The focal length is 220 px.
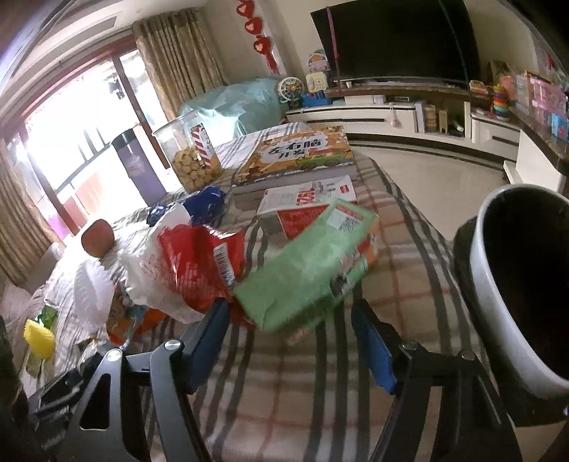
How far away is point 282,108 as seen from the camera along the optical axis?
1.727 meters

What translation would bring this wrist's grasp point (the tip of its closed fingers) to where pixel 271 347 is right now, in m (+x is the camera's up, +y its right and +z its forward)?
(-0.033, -0.013, 0.007)

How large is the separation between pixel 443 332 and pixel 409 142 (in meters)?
1.605

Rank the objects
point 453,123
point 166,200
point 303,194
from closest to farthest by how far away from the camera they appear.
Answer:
1. point 303,194
2. point 166,200
3. point 453,123

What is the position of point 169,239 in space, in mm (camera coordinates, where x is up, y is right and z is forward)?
(3, -79, 130)

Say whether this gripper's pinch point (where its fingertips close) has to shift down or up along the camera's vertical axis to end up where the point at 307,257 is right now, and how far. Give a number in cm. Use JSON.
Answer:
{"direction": "up", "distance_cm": 3.0}

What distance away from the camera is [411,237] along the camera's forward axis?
15.1cm

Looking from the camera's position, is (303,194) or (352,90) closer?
(303,194)

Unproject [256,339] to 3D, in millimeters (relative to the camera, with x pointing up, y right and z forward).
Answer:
(-67, -23, 143)

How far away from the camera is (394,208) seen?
0.181 meters

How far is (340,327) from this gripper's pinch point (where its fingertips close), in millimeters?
36

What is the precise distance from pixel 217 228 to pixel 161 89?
8.022 feet

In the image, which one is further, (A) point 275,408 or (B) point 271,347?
(B) point 271,347

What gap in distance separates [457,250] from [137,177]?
577mm

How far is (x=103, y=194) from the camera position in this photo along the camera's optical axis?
7.975 ft

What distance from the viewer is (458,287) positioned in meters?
0.110

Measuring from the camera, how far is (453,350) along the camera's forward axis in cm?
8.4

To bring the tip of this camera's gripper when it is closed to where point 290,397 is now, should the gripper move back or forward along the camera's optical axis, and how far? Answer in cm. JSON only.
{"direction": "back", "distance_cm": 2.1}

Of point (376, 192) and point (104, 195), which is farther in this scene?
point (104, 195)

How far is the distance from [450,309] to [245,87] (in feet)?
7.562

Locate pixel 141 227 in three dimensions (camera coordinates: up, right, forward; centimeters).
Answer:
(3.3, -30.1, 37.6)

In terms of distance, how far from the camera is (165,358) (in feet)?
0.199

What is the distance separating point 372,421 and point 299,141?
362mm

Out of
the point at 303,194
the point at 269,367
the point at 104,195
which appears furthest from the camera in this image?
the point at 104,195

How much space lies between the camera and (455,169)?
0.997 metres

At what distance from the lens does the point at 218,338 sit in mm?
91

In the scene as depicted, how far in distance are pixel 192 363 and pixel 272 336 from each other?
0.272 feet
